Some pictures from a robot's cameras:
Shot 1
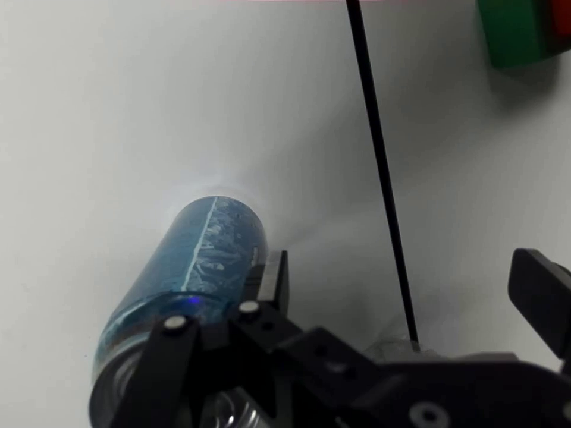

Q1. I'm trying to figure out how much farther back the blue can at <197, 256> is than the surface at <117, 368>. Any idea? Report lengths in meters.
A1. 0.046 metres

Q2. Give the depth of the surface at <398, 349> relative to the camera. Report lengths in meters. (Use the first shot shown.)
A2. 0.325 metres

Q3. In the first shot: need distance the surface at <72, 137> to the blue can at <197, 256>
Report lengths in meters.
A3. 0.149 metres

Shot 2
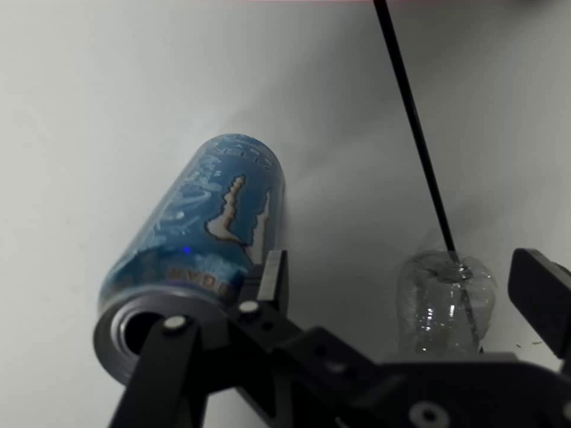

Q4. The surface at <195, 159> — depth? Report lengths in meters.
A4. 0.243 metres

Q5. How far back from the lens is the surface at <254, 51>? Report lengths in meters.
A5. 0.270 metres

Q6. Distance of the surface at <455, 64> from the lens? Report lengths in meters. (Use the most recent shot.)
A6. 0.281 metres

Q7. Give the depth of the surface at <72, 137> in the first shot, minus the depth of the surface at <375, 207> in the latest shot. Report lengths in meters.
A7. -0.051 metres

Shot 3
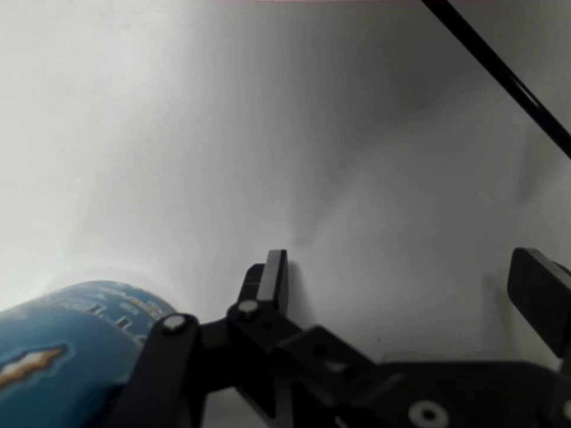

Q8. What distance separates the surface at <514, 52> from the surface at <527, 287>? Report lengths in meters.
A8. 0.105 metres

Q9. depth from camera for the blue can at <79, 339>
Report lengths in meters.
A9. 0.121 metres

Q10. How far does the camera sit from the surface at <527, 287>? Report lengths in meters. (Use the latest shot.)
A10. 0.143 metres

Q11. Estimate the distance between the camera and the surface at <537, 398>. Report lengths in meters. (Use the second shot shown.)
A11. 0.073 metres

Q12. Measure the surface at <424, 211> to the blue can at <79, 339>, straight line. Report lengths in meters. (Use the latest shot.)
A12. 0.135 metres

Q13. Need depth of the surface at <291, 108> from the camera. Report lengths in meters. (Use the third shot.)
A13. 0.170 metres

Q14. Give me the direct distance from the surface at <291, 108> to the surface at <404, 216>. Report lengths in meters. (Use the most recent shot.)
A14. 0.066 metres

